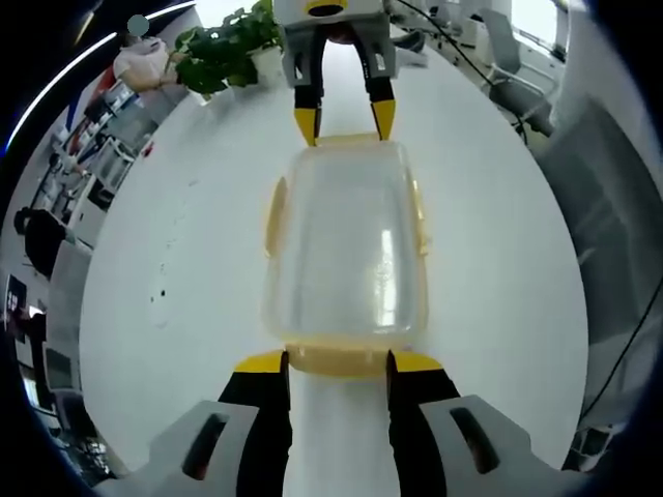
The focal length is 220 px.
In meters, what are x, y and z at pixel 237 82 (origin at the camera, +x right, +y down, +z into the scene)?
(-0.252, -0.424, 0.396)

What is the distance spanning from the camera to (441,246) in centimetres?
20.5

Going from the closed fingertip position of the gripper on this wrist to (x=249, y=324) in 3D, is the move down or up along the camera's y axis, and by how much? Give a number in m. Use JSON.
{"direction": "down", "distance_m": 0.028}

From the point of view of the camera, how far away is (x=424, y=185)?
23.8 cm

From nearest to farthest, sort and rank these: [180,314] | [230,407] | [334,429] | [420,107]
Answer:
[230,407] → [334,429] → [180,314] → [420,107]

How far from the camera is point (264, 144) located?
329mm

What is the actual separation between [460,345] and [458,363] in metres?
0.018

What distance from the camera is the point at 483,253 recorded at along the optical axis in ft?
0.633

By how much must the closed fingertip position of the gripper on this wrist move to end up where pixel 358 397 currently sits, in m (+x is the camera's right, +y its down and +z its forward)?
(0.022, 0.080, 0.038)

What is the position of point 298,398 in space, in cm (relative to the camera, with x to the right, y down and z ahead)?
(-3.6, 13.9, 16.9)

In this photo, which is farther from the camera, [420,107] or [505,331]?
[420,107]

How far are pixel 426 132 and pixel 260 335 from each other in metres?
0.346

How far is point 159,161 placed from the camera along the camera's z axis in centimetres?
44.7

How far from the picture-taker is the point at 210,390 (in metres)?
0.181

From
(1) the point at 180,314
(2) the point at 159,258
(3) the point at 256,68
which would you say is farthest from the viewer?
(3) the point at 256,68

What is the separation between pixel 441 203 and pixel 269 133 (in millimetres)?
308

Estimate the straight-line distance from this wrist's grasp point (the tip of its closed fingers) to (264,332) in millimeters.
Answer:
110

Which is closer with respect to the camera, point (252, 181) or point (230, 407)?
point (230, 407)

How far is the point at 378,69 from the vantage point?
0.139m

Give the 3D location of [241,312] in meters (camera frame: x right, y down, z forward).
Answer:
(-0.102, 0.068, 0.215)

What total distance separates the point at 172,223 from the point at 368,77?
0.365m

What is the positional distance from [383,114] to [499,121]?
302 mm

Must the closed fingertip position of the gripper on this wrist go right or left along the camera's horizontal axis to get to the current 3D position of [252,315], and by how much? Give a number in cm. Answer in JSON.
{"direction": "left", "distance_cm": 8.6}

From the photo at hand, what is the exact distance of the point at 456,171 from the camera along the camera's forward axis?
0.240 meters

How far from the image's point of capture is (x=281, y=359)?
9.3 cm

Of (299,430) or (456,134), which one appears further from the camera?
(456,134)

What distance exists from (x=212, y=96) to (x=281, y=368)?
834 mm
